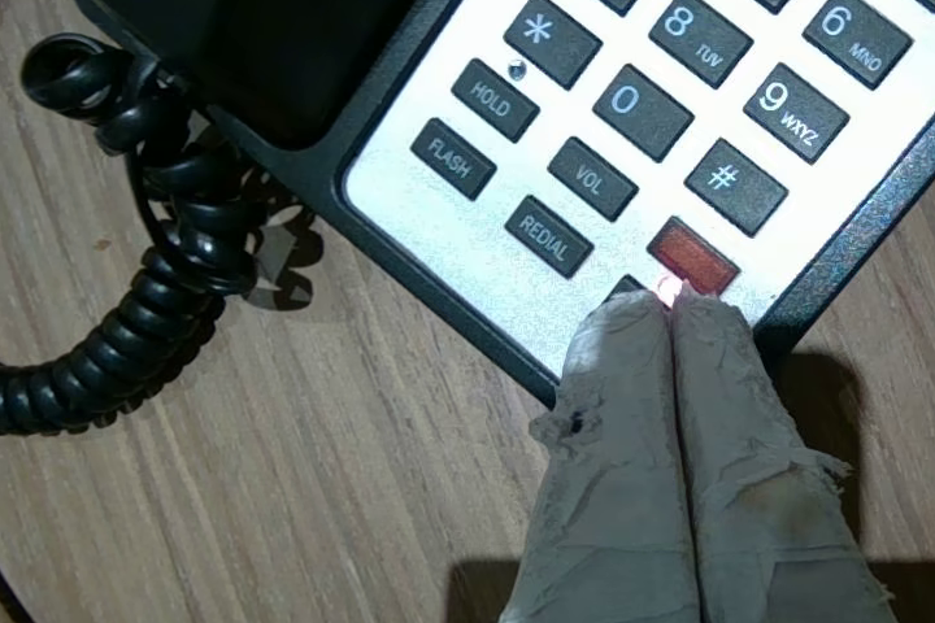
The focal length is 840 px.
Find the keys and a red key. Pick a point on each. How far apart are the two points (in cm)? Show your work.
Keys: pixel (699, 42), depth ≈ 13.9 cm
Red key: pixel (695, 258), depth ≈ 14.4 cm
Difference in the image plane ≈ 3.5 cm
Depth difference = 14.4 − 13.9 = 0.5 cm
Distance = √(difference in the image plane² + depth difference²) = √(3.5² + 0.5²) = 3.5 cm
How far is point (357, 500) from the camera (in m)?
0.19
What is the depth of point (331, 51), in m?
0.14
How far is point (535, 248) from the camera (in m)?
0.15
